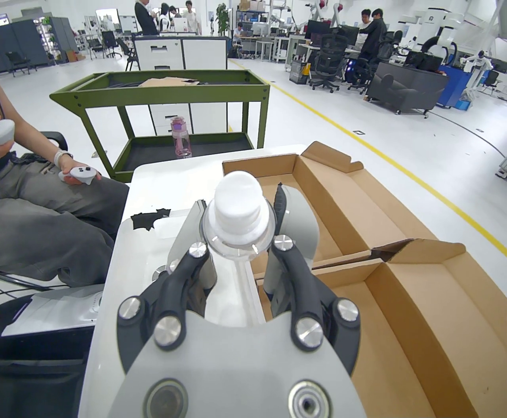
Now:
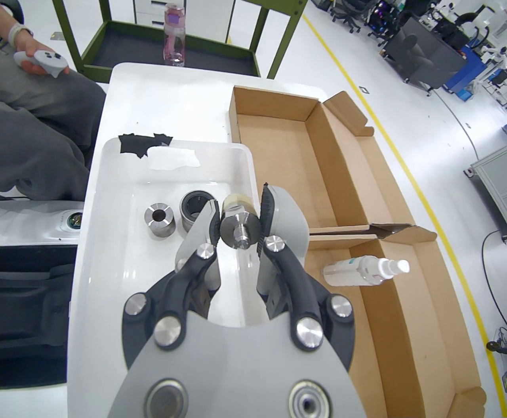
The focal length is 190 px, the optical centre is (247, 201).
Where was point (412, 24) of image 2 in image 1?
[383, 66]
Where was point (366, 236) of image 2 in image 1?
[371, 261]
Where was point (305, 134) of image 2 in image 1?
[294, 183]
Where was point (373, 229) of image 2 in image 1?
[376, 253]
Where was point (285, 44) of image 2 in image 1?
[263, 121]
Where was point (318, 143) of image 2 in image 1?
[307, 187]
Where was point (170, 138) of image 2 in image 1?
[169, 210]
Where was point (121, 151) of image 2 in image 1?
[134, 228]
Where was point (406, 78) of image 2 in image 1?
[397, 110]
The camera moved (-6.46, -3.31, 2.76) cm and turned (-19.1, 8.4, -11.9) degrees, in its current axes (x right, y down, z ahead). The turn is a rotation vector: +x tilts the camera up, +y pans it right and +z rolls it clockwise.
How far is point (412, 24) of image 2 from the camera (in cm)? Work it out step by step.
Match in image 1: (383, 66)
Lens distortion: too large to triangulate
Estimated depth ≈ 234.1 cm
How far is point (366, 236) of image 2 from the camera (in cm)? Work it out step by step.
Match in image 1: (371, 261)
Lens distortion: too large to triangulate
Estimated depth ≈ 30.8 cm
